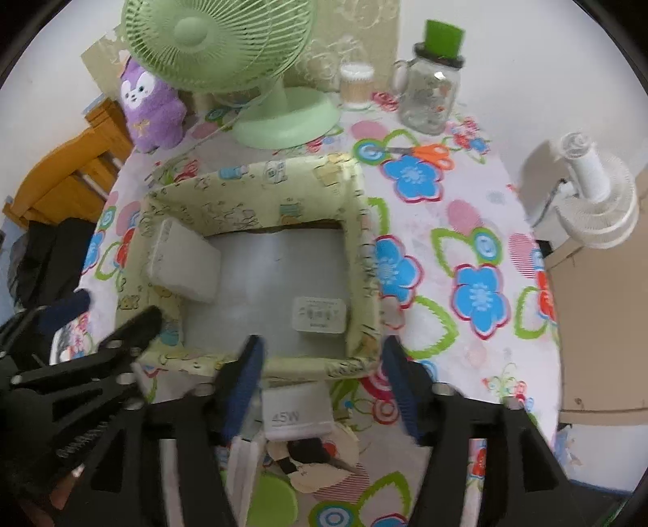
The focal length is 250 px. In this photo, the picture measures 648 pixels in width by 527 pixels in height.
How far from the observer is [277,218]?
0.236 meters

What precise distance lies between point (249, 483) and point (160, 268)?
18.5 cm

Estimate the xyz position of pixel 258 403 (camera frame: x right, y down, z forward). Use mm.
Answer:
(-57, 113, 199)

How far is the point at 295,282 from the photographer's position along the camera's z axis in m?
0.244

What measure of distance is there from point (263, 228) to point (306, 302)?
0.385 ft

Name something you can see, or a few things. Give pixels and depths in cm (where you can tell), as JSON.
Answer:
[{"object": "white charger", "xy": [320, 313], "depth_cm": 18.6}, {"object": "green fan", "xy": [227, 44]}, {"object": "pale yellow cartoon-print box", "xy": [259, 178], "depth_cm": 18.7}, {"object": "white block", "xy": [184, 263], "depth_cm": 19.6}, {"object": "white fan", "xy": [591, 194]}]

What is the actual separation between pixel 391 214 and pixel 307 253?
0.108 meters

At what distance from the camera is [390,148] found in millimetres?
312

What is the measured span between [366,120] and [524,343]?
1.271 ft

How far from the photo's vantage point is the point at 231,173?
183 mm

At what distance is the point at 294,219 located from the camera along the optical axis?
239mm

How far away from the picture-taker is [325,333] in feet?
0.600

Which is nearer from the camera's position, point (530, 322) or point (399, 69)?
point (530, 322)

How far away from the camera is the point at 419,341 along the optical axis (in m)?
0.223

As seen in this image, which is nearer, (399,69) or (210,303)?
(210,303)

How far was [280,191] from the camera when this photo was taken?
0.202m

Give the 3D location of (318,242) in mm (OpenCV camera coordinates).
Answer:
(-4, -36, 257)

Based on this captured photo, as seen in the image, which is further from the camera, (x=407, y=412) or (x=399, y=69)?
(x=399, y=69)
